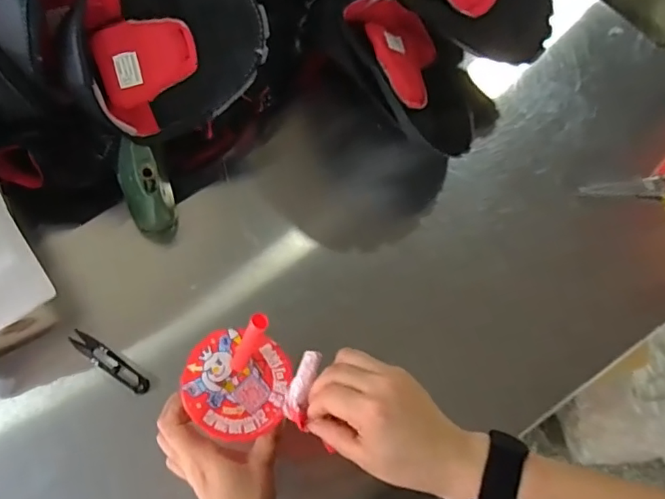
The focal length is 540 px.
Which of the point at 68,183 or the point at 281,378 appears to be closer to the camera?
the point at 281,378

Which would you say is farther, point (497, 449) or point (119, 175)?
point (119, 175)

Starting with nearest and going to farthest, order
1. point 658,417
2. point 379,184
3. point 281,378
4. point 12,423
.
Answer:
point 281,378 < point 12,423 < point 379,184 < point 658,417

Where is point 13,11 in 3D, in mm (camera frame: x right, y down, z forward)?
(-294, -219, 455)

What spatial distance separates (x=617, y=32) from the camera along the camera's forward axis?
81.4 centimetres

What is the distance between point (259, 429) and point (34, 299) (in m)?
0.246

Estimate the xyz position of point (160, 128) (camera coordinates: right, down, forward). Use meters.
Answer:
(-0.193, -0.134, 0.577)

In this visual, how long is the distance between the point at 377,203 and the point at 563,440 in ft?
3.102

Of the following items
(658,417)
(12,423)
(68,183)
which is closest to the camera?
(12,423)

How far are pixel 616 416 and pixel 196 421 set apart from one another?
98.2 centimetres

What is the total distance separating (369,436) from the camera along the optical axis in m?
0.374

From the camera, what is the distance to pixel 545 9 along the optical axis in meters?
0.721

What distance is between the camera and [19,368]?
53.4cm

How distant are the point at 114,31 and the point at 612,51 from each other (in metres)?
0.647

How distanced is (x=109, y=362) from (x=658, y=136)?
751mm

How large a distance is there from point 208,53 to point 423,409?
1.355ft

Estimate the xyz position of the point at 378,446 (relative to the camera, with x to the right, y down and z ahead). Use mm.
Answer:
(28, 134, 374)

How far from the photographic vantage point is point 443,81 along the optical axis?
0.694 meters

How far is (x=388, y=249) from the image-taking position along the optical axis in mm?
638

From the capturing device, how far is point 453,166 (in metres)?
0.694

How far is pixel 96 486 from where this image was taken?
1.667 ft

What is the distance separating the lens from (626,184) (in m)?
0.721

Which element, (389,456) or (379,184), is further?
(379,184)
